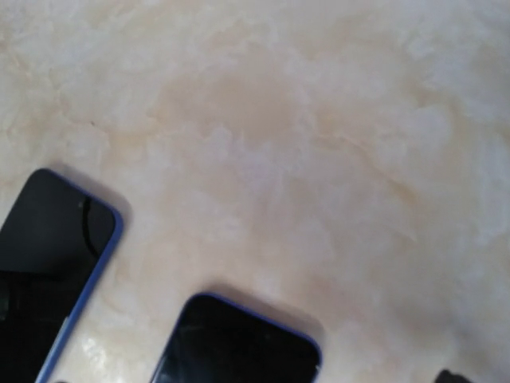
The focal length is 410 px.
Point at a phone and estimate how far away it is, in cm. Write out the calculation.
Location: (221, 342)
Opposite edges: (170, 337), (309, 337)
Apparent size = 309 - 170 = 139 px
Actual size ~ 6.6 cm
Distance = focal length * actual size / apparent size = 410 * 6.6 / 139 = 19.5 cm
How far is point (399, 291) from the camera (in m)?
0.19
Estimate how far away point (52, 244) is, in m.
0.21
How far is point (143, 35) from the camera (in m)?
0.25
